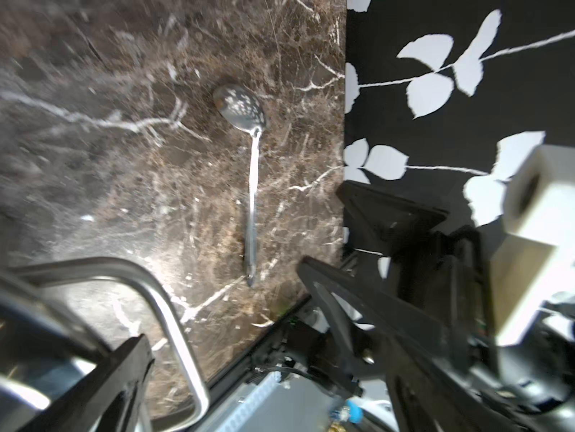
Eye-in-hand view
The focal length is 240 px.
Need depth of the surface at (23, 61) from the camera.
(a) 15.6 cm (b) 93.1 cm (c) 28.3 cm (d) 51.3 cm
a
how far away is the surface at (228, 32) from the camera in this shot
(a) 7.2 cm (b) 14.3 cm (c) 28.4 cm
c
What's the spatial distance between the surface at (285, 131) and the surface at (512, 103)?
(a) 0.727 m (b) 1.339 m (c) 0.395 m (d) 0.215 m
c
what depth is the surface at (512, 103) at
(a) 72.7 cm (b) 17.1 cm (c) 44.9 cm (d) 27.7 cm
c
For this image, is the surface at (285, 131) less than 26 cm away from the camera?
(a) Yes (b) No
b
